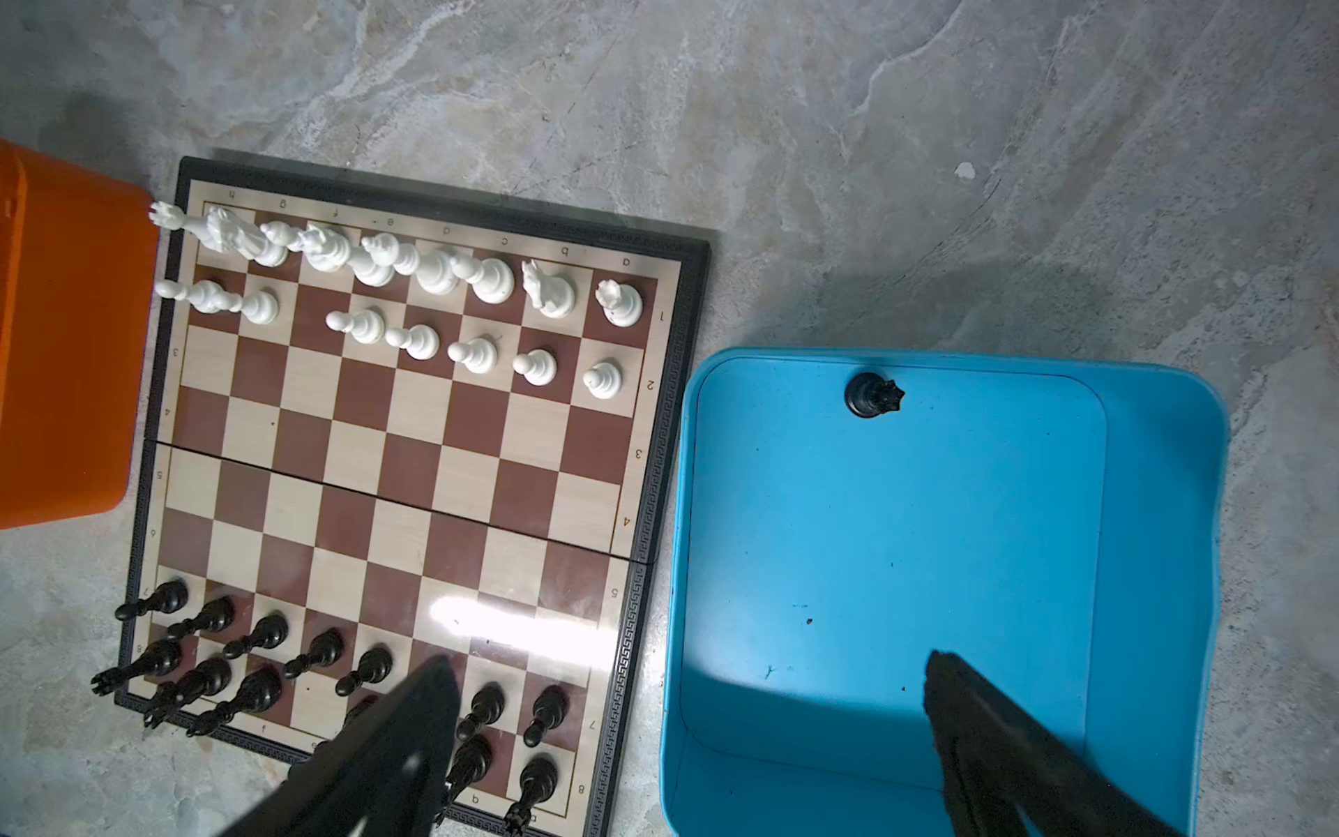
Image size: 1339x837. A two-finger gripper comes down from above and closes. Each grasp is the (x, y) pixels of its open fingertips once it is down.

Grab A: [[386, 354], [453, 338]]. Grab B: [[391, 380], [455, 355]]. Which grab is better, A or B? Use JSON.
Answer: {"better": "A", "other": "slips"}

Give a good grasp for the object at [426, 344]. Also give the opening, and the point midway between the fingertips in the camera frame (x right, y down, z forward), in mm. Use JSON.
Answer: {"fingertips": [[416, 379], [427, 306]], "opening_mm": 34, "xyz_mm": [-130, -32, 230]}

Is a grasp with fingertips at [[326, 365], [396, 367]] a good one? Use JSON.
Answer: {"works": false, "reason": "misses"}

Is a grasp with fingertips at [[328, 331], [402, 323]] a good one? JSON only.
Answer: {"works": true}

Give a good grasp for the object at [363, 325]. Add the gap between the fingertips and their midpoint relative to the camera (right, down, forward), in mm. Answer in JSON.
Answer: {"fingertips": [[363, 301], [370, 353]], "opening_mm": 25, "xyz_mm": [-160, -39, 234]}

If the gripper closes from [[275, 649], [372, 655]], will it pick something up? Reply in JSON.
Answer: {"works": false, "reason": "blocked"}

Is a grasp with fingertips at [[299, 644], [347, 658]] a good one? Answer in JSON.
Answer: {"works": true}

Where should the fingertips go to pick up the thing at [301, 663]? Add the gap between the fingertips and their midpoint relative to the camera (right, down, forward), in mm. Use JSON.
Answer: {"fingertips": [[308, 618], [339, 684]], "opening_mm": 35, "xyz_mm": [-185, 114, 239]}

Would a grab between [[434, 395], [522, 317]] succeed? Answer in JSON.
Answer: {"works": true}

